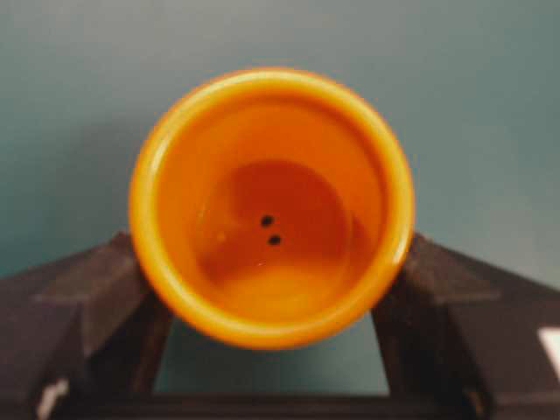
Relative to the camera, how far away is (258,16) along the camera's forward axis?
0.193 metres

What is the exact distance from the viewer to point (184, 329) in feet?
0.568

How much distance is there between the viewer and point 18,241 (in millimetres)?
172

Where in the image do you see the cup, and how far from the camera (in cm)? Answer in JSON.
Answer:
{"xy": [272, 206], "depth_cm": 15.6}

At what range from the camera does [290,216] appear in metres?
0.156

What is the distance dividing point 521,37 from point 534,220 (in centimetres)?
6.7

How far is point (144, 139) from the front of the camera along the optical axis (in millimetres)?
182

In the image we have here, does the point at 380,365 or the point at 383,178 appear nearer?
the point at 383,178

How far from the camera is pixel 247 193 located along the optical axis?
0.155 meters

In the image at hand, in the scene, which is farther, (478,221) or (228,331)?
(478,221)

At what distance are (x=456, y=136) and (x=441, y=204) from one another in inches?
0.97

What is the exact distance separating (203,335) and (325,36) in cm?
11.0

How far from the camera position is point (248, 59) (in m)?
0.191

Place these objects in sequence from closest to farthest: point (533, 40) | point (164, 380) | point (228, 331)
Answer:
point (228, 331) < point (164, 380) < point (533, 40)

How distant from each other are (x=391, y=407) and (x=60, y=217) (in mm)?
132

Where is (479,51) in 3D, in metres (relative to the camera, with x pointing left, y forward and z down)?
(-0.075, 0.199, -0.056)

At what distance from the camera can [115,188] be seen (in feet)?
0.585

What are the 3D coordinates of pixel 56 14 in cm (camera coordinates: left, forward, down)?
(7.1, 18.5, -6.4)
